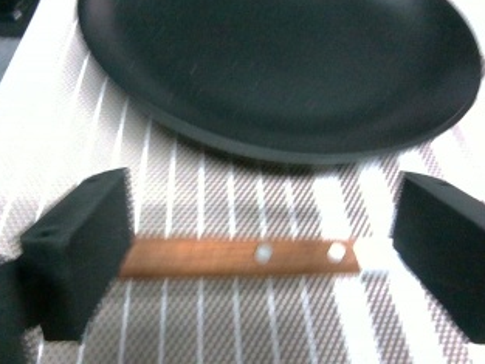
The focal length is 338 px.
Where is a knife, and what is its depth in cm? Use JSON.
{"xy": [244, 257], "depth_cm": 11.8}
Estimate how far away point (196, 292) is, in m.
0.121
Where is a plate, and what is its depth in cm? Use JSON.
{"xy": [275, 70], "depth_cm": 18.3}
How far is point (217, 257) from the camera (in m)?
0.117
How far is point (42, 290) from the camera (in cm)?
6.2
